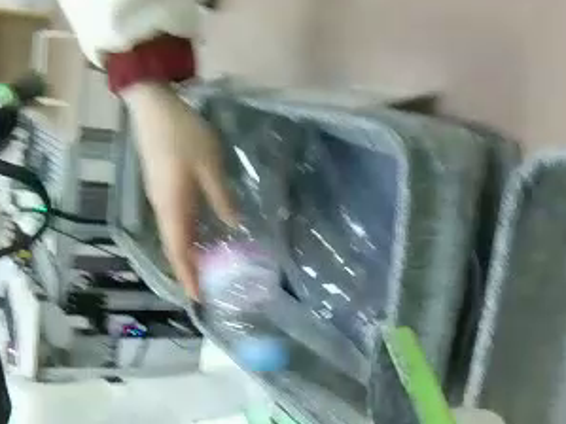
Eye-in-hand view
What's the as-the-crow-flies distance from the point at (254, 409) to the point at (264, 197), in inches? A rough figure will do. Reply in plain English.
The point at (264, 197) lies at a distance from the point at (254, 409) of about 18in.
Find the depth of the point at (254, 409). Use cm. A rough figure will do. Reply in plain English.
Along the camera's viewing axis, the point at (254, 409) is 98cm out.
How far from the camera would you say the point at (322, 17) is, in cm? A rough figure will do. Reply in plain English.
The point at (322, 17) appears at a camera distance of 63cm.
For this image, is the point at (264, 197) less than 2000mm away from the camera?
Yes
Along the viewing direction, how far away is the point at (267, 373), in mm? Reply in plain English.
Relative to the camera, the point at (267, 373) sits at a depth of 557mm.
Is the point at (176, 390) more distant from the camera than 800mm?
Yes
